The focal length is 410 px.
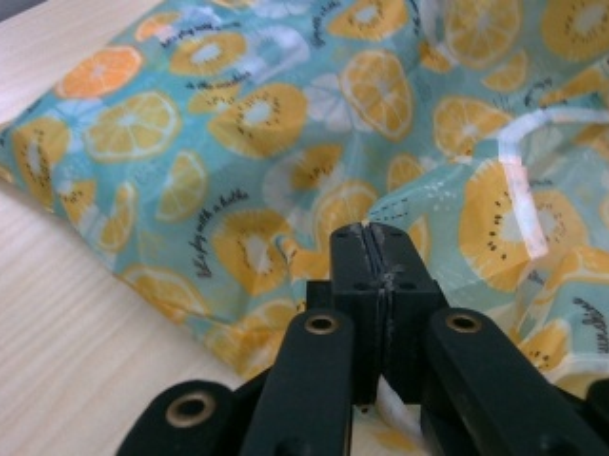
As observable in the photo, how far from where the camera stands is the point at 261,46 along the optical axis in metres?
0.24

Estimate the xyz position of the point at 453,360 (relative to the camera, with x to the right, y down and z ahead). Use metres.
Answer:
(0.022, 0.020, 0.060)

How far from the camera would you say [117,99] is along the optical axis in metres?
0.23

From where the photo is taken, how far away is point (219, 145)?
0.20 metres

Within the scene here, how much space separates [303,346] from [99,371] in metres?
0.17

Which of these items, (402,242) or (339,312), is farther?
(402,242)

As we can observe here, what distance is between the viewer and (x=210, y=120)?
207 millimetres

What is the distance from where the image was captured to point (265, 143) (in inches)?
7.99

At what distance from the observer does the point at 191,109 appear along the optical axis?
0.21 metres

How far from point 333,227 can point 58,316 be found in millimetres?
146

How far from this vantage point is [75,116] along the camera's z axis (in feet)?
0.74

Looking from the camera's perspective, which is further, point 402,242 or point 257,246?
point 257,246

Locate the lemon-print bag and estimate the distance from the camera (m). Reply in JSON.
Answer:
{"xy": [244, 143], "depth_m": 0.201}

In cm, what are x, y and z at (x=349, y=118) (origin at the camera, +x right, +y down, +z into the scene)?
(2.4, -5.7, 21.4)

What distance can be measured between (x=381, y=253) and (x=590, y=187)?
0.557ft

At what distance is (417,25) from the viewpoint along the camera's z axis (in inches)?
9.30
